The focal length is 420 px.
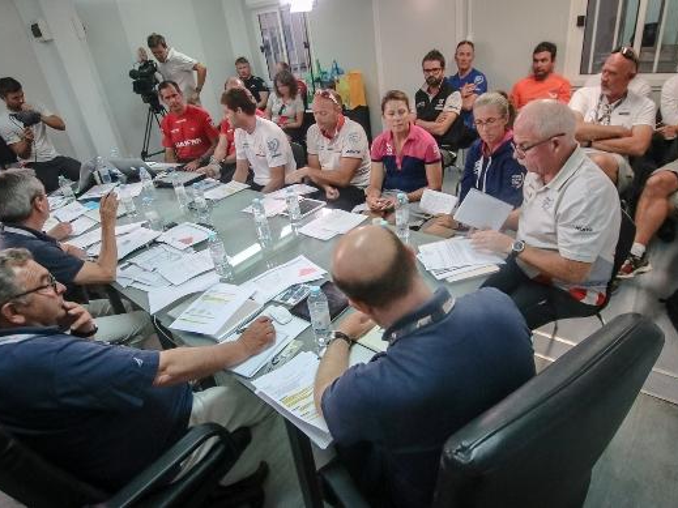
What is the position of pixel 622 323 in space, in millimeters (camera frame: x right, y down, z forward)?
(510, 125, 737)

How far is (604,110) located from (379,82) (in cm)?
325

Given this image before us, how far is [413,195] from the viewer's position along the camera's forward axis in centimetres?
269

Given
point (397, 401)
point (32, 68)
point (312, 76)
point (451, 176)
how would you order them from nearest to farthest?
point (397, 401) → point (451, 176) → point (32, 68) → point (312, 76)

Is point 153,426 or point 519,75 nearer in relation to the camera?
point 153,426

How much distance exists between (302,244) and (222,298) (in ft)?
1.72

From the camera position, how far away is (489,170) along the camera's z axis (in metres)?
2.22

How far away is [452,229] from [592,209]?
32.3 inches

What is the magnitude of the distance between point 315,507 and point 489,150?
1.82 metres

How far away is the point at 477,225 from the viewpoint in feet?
6.26

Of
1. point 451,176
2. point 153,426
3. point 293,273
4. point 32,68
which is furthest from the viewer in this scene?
point 32,68

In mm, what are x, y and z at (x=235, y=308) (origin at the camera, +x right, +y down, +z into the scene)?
(-385, 206, 1584)

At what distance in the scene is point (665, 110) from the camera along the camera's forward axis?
128 inches

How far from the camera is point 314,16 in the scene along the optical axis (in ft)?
19.5

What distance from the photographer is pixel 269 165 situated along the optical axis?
3258mm

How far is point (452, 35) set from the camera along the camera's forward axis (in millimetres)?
4869

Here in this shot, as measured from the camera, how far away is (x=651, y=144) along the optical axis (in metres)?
3.13

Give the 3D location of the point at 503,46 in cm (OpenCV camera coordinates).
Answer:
(182, -229, 457)

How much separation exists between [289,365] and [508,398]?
802mm

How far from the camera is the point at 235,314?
157 centimetres

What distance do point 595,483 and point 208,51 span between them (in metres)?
7.11

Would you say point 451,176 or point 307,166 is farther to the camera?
point 451,176

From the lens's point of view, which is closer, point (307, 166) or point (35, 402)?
point (35, 402)
